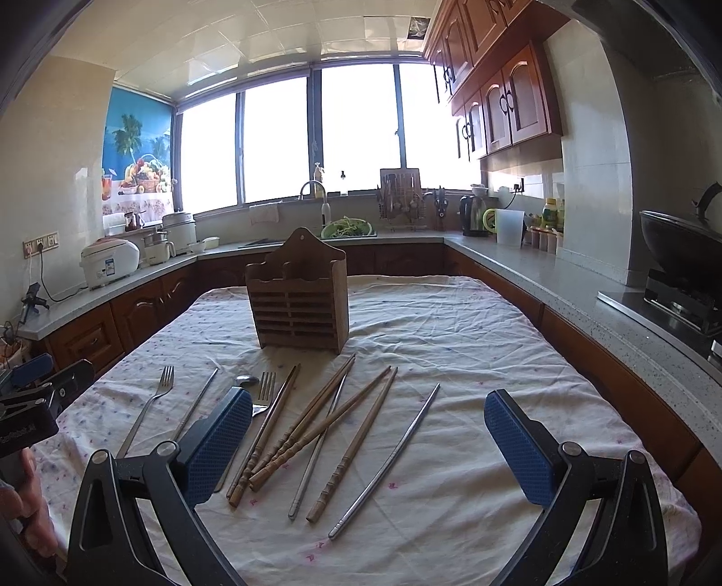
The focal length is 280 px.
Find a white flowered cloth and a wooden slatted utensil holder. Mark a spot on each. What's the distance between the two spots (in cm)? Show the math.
White flowered cloth: at (474, 342), depth ≈ 41.9 cm
Wooden slatted utensil holder: at (299, 300), depth ≈ 39.7 cm
Offset across the image ≈ 27.7 cm
Depth offset = 41.9 − 39.7 = 2.2 cm
Straight-line distance = √(offset across the image² + depth offset²) = √(27.7² + 2.2²) = 27.8 cm
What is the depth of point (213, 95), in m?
1.625
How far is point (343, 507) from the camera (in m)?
0.178
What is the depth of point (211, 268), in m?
1.459
